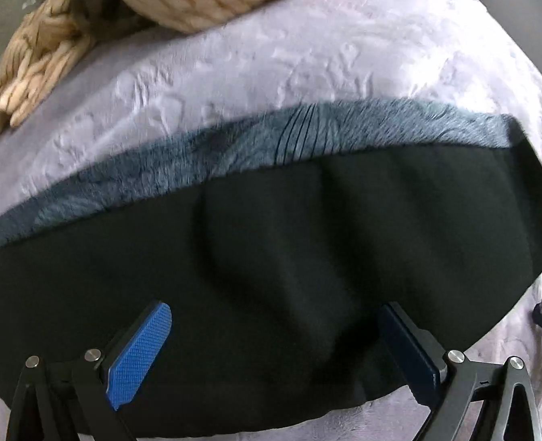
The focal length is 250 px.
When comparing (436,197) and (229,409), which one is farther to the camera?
(436,197)

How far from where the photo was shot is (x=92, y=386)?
45 mm

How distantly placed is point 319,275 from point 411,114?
0.430 feet

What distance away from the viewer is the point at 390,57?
15.0 cm

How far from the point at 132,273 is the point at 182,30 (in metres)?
0.237

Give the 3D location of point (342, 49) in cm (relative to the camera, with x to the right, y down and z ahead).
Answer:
(5.5, -13.3, 15.4)

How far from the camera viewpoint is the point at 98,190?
139 millimetres

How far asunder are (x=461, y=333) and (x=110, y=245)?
21.1 centimetres

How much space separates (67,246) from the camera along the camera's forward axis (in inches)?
5.21

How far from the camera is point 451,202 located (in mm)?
126

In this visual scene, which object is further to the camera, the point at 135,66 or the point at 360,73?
the point at 135,66

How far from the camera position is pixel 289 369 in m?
0.103

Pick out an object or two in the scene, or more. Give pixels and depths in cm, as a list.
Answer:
- lilac bedspread (254, 76): 15.2 cm
- black pants (270, 245): 12.3 cm

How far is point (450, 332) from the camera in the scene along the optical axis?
0.096 metres

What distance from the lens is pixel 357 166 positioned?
138 millimetres

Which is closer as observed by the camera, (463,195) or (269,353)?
(269,353)

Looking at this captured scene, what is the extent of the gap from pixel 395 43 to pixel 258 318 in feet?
0.774

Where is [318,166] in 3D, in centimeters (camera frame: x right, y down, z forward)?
(2.8, -3.1, 14.1)
